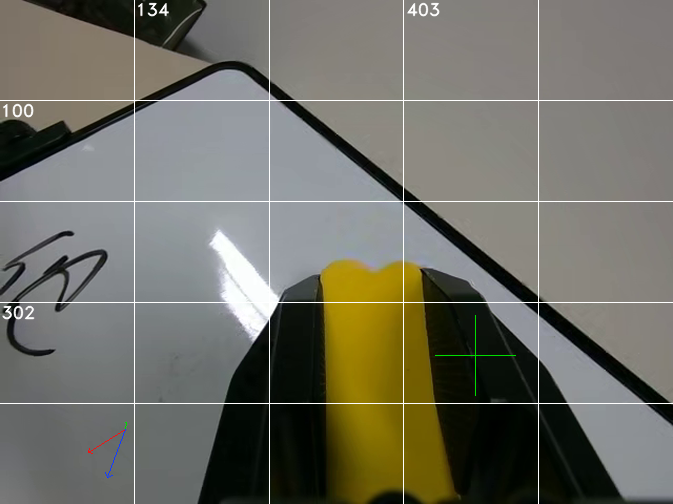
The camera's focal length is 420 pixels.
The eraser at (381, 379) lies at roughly 9 cm from the camera.
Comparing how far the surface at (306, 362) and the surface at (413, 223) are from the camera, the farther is the surface at (413, 223).
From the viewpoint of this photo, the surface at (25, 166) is 15 cm away.
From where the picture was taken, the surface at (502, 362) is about 7 cm away.
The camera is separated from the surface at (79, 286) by 13 cm.
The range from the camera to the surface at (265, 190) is 14 cm.
